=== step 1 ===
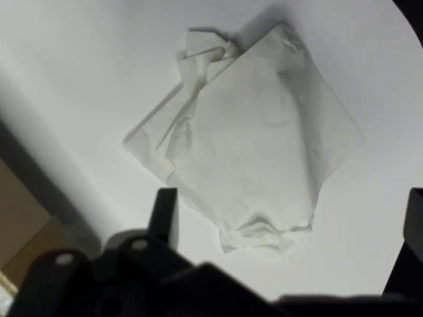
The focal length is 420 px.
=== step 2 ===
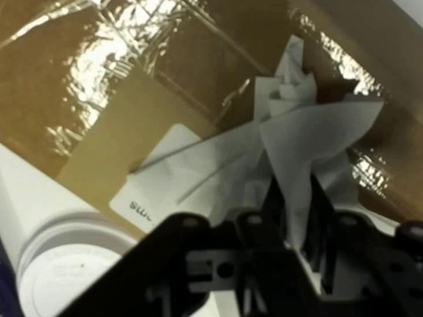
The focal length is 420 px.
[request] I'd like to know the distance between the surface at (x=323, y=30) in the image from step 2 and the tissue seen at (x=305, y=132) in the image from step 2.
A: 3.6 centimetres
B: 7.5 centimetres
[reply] A: 3.6 centimetres
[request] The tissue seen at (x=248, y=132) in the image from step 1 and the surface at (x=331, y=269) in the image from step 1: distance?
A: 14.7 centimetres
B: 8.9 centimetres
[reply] A: 14.7 centimetres
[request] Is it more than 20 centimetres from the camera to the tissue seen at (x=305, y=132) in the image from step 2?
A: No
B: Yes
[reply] A: No
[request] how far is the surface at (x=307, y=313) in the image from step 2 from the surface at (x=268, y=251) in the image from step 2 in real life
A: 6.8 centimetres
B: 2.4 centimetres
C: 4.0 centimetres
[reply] B: 2.4 centimetres
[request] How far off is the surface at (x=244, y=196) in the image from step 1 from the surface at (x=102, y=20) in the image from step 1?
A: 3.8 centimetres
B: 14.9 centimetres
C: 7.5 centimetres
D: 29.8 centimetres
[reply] B: 14.9 centimetres
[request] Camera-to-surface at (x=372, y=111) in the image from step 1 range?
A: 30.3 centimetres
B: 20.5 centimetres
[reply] A: 30.3 centimetres
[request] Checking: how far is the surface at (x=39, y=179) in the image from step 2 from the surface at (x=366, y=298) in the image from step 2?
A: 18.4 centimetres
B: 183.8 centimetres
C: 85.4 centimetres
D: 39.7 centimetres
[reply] A: 18.4 centimetres
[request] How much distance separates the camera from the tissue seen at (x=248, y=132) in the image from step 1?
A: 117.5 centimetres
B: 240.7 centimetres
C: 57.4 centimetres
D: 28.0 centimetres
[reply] D: 28.0 centimetres
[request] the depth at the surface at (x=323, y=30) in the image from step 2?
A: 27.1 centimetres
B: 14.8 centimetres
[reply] B: 14.8 centimetres
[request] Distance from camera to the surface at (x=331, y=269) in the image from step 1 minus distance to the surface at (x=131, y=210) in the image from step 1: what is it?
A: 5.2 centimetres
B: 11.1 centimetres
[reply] A: 5.2 centimetres
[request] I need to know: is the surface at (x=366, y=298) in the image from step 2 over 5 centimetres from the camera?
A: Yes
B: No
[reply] A: Yes
